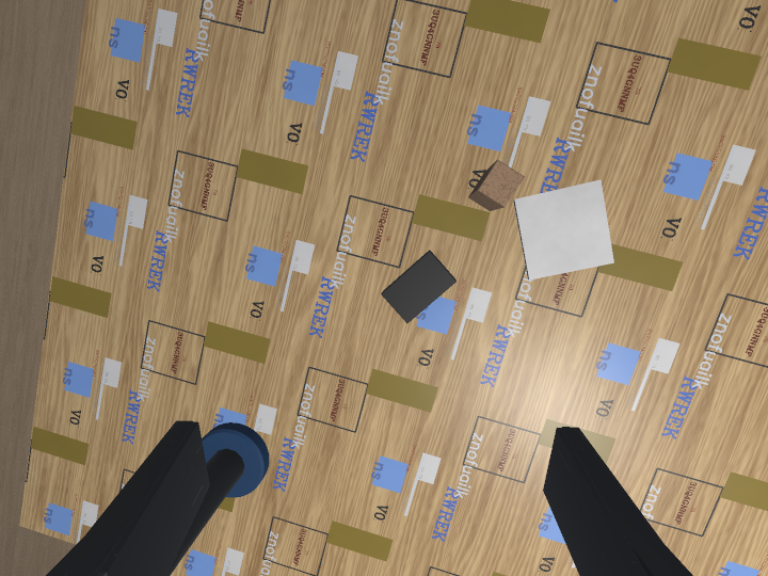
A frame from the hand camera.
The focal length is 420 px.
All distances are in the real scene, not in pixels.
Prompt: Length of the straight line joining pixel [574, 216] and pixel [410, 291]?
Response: Around 18.9 cm.

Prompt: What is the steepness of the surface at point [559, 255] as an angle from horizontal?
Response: Around 0 deg.

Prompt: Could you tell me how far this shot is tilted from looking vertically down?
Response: Around 10 deg.

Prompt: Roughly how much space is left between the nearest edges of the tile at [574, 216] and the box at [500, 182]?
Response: Around 1.4 cm.

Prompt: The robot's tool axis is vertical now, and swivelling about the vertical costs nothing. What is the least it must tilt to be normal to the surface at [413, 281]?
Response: Around 0 deg.

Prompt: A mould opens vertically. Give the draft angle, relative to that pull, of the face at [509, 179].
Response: Around 90 deg.

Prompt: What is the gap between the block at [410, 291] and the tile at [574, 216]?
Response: Around 7.7 cm.

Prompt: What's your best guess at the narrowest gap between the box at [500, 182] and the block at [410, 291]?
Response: Around 6.9 cm.

